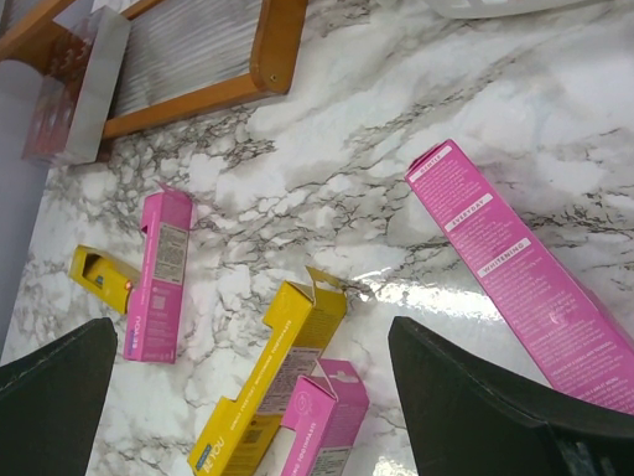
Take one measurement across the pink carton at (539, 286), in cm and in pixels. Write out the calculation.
Real span ≈ 3.2 cm
Opposite edges: (504, 317), (563, 267)
Apparent span = sqrt((563 - 504)^2 + (317 - 267)^2) = 77 px
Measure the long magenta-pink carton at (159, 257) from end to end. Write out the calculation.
Real span ≈ 16.3 cm
Opposite edges: (148, 361), (168, 188)
Apparent span = sqrt((168 - 148)^2 + (361 - 188)^2) = 174 px
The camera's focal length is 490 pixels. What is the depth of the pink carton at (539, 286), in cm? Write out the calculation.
Distance = focal length * real span / apparent span = 490 * 3.2 / 77 = 20.4 cm
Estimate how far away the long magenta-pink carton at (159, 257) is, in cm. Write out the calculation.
Distance = focal length * real span / apparent span = 490 * 16.3 / 174 = 45.9 cm
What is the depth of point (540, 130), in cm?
26.2
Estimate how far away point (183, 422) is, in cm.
42.5
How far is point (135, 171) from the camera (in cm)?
58.5
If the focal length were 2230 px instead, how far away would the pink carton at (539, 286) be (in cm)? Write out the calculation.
Distance = focal length * real span / apparent span = 2230 * 3.2 / 77 = 92.7 cm
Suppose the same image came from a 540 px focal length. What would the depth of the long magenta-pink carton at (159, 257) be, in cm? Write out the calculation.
Distance = focal length * real span / apparent span = 540 * 16.3 / 174 = 50.6 cm
